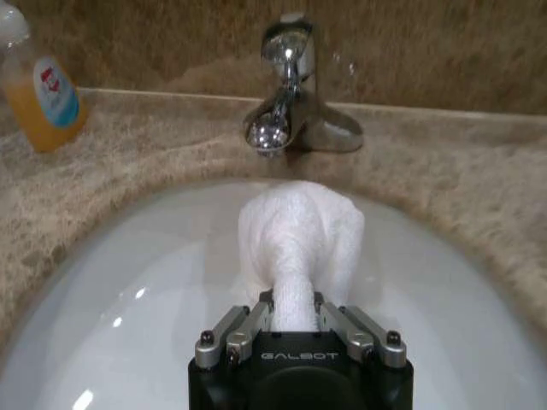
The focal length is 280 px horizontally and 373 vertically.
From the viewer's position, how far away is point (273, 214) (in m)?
0.217

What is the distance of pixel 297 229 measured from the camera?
20.6 cm

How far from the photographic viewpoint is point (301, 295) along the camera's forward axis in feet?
0.553

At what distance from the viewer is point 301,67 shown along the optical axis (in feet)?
0.868

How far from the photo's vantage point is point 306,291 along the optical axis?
17.2 centimetres

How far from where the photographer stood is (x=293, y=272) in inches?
7.18

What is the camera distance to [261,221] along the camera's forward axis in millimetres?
222
